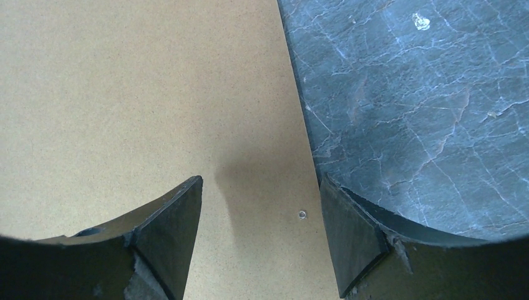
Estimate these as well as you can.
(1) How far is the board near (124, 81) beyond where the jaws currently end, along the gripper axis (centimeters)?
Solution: Estimated 7.1 cm.
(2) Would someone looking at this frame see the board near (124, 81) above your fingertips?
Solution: Yes.
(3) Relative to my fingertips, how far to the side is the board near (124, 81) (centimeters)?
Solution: I'd say 9.3 cm left.
